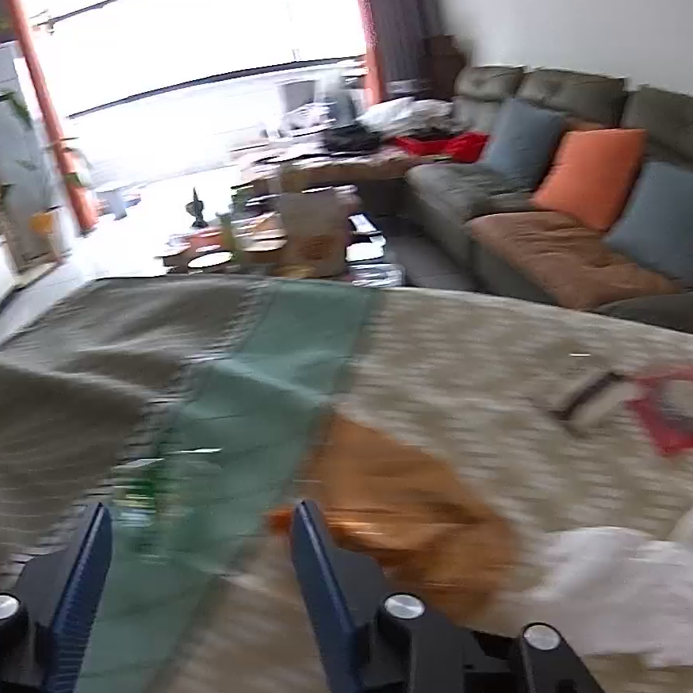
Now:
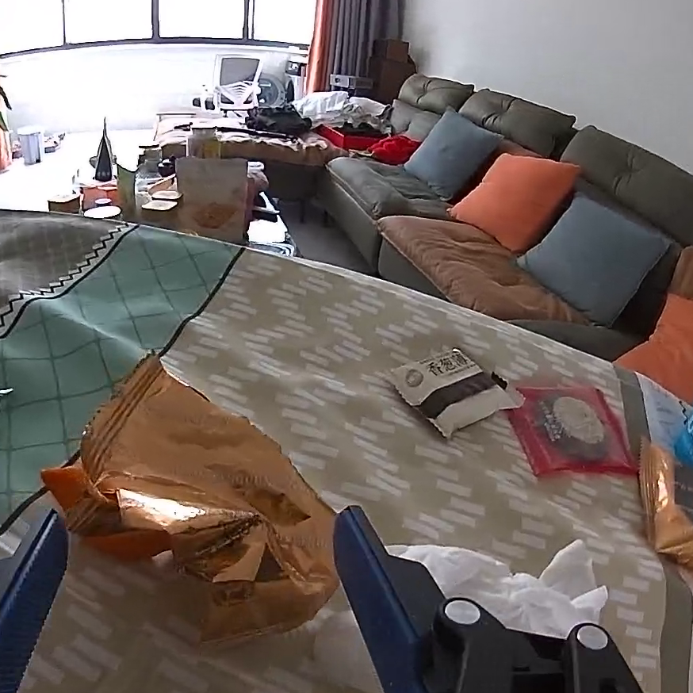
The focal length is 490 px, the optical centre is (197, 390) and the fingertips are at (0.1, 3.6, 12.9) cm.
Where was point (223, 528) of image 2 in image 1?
[428, 540]
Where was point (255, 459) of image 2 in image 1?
[435, 479]
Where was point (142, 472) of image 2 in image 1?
[347, 504]
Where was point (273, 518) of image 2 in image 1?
[460, 526]
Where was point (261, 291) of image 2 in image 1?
[404, 327]
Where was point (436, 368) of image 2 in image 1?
[565, 374]
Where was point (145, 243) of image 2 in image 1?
[289, 296]
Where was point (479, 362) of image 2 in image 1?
[599, 362]
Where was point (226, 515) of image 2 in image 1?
[428, 529]
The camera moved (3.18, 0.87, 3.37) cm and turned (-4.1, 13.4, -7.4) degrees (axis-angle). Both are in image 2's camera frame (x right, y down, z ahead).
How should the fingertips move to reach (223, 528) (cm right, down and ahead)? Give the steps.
Same point in image 1: (428, 540)
Lens distortion: too large to triangulate
Estimated depth ≈ 12.7 cm
Right of the camera = (x - centre x) * depth / focal length = (223 - 197) * 12.7 / 490 = 0.7 cm
Down from the camera = (y - centre y) * depth / focal length = (528 - 390) * 12.7 / 490 = 3.6 cm
Offset = (right, down, depth) - fingertips = (0.7, 3.6, 12.7) - (0.1, 3.6, 12.9) = (0.6, 0.0, -0.2) cm
If I closed now, would that point be between the fingertips? yes
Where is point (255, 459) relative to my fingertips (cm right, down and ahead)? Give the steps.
Same point in image 1: (435, 479)
Lens distortion: too large to triangulate
Estimated depth ≈ 14.5 cm
Right of the camera = (x - centre x) * depth / focal length = (255 - 197) * 14.5 / 490 = 1.7 cm
Down from the camera = (y - centre y) * depth / focal length = (459 - 390) * 14.5 / 490 = 2.0 cm
Offset = (right, down, depth) - fingertips = (1.7, 2.0, 14.5) - (0.1, 3.6, 12.9) = (1.6, -1.6, 1.6) cm
If I closed now, would that point be between the fingertips? no
